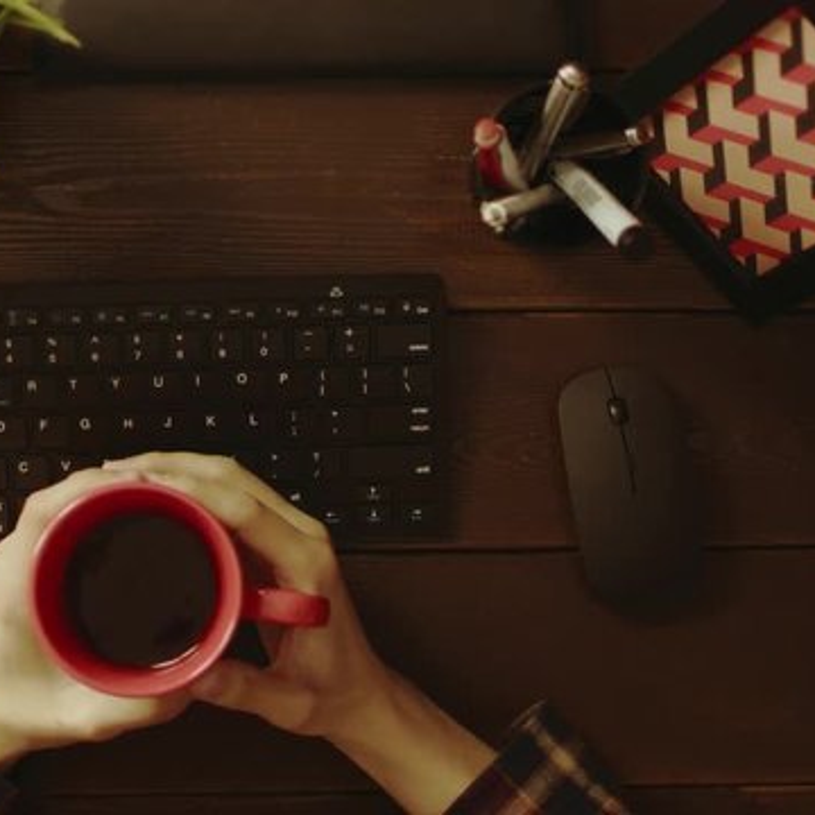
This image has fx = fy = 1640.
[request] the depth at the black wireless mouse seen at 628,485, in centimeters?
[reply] Close to 75.0cm.
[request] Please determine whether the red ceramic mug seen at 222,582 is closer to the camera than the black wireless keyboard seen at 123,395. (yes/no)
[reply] Yes
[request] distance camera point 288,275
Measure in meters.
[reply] Maybe 0.770m.
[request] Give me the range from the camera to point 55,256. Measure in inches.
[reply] It's about 30.3in away.
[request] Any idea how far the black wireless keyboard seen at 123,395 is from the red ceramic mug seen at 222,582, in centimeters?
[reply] Roughly 15.4cm in a straight line.
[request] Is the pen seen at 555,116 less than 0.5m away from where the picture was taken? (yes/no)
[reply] No
